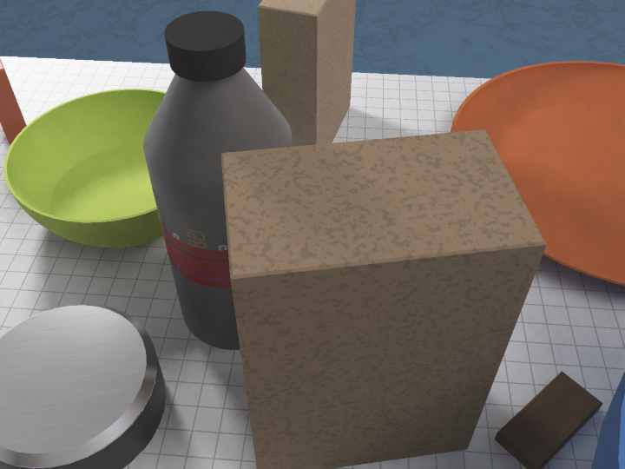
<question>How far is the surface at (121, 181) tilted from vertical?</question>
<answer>90 deg</answer>
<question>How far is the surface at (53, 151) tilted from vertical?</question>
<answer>27 deg</answer>
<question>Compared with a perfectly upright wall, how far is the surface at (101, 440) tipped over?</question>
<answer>44 deg</answer>
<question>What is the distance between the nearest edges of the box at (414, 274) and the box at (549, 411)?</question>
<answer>1.4 cm</answer>
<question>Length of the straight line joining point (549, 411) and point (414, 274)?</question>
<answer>15.3 cm</answer>
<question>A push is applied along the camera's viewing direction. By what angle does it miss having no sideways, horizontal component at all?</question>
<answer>44 deg</answer>
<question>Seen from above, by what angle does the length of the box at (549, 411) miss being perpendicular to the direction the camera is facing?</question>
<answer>40 deg</answer>
